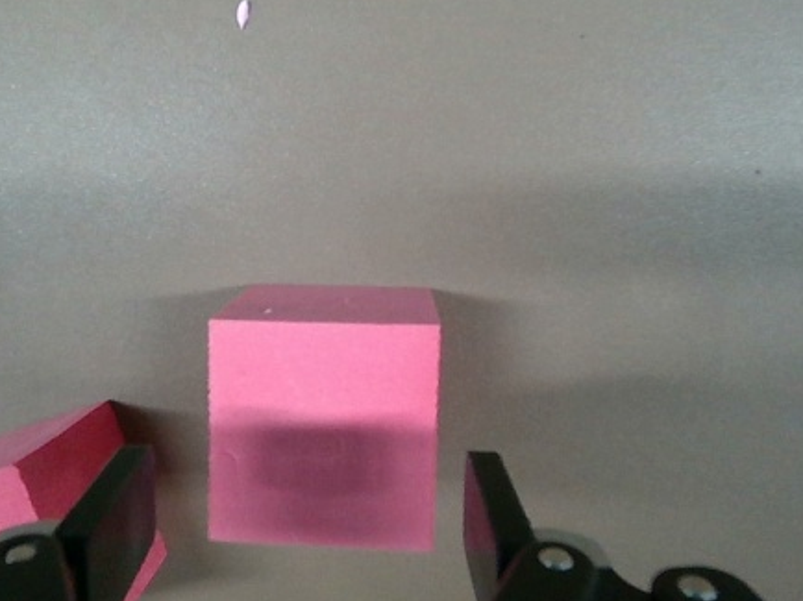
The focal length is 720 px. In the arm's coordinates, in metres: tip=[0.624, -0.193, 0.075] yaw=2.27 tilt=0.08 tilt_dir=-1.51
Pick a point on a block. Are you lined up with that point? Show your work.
Block: at (321, 370)
Going straight down, the gripper lands at: (319, 467)
Error right in the image ≈ 0.001 m
Error up in the image ≈ 0.026 m
Image right, in the arm's axes = (cos(yaw), sin(yaw)) = (cos(2.27), sin(2.27)) = (-0.644, 0.765)
Image up, in the arm's axes = (-sin(yaw), cos(yaw)) = (-0.765, -0.644)
Move = error right × image right + error up × image up = 0.001 × (-0.644, 0.765) + 0.026 × (-0.765, -0.644) = (-0.021, -0.016) m
Goal = tip + move = (0.624, -0.193) + (-0.021, -0.016) = (0.603, -0.209) m
Length of the move = √((-0.021)² + (-0.016)²) = 0.026 m
Lined up (within 0.02 m)? 0.026 ≥ 0.02, so no
